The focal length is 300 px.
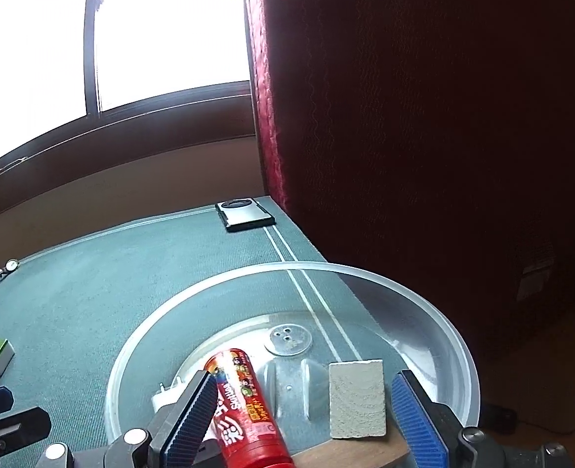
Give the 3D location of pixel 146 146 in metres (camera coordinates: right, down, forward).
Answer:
(-0.355, -0.235, 0.699)

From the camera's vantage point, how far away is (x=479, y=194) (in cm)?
66.2

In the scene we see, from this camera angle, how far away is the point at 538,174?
0.717 metres

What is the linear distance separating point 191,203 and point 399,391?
736mm

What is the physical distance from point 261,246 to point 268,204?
206mm

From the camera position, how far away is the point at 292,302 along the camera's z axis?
27.7 cm

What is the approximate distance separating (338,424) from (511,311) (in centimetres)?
106.2

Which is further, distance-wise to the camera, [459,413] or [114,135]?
[114,135]

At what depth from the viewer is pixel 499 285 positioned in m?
0.784

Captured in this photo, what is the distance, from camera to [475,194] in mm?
660

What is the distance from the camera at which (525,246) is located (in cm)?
77.8

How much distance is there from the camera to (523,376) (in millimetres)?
823

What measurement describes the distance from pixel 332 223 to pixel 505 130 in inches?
22.11

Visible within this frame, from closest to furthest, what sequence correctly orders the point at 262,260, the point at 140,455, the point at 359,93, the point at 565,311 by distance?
1. the point at 140,455
2. the point at 262,260
3. the point at 359,93
4. the point at 565,311

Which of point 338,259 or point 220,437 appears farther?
point 338,259

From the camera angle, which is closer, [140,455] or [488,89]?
[140,455]

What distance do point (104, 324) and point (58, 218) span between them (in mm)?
627

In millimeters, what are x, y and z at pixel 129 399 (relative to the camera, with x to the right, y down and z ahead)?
(-100, 95, 149)

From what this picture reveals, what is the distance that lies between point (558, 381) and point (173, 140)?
5.179 feet

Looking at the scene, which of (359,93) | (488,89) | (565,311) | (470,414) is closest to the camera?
(470,414)

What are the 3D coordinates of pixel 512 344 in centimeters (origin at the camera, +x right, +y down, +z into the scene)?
(90.8, 40.0, 92.3)

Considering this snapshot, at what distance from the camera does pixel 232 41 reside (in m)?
0.791

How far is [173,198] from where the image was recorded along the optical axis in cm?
74.6
